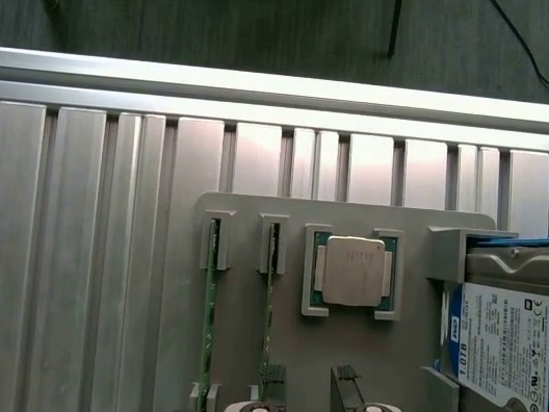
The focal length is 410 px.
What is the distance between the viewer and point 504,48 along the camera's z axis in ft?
4.05

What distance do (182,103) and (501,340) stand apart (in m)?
0.24

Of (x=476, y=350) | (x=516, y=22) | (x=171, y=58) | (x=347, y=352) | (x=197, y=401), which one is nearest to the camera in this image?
(x=476, y=350)

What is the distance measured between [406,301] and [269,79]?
17.9 centimetres

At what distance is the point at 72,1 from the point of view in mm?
1162

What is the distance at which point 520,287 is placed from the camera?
0.19m

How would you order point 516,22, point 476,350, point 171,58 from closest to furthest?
point 476,350 < point 171,58 < point 516,22

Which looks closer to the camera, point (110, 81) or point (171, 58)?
point (110, 81)

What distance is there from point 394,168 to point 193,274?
0.16m

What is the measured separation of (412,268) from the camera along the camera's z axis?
274 millimetres

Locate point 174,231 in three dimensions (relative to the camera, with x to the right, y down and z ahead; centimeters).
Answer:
(-6.6, 1.7, 27.3)

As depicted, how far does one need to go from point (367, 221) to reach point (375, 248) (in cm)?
2.3

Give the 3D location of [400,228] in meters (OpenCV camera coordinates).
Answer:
(0.086, 0.015, 0.277)

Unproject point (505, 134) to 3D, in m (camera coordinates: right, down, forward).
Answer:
(0.170, -0.052, 0.295)

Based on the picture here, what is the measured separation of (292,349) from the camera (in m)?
0.26

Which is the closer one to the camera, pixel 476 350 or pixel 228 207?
pixel 476 350

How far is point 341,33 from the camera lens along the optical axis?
1.20m

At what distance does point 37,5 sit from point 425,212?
4.196 feet

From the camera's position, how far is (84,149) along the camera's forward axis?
0.28 m

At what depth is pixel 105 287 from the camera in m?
0.27

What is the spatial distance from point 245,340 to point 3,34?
4.122 feet

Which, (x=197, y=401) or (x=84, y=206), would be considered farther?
(x=84, y=206)

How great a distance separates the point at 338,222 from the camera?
274 mm
